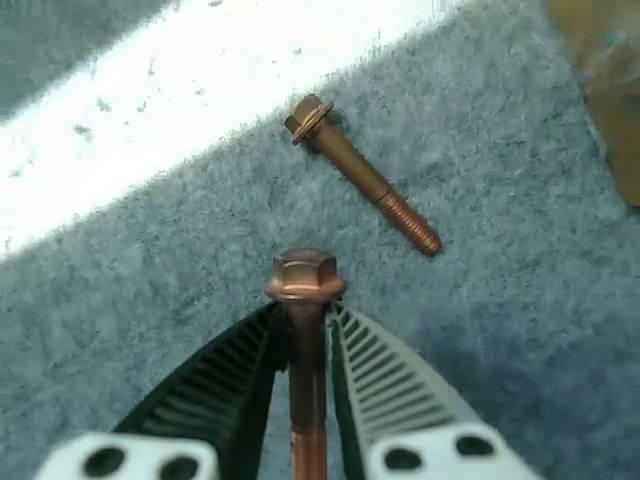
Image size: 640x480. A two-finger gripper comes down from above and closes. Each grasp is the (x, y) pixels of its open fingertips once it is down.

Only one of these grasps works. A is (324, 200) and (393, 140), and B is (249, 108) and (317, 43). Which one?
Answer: A

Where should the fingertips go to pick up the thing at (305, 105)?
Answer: [[332, 209], [403, 151]]

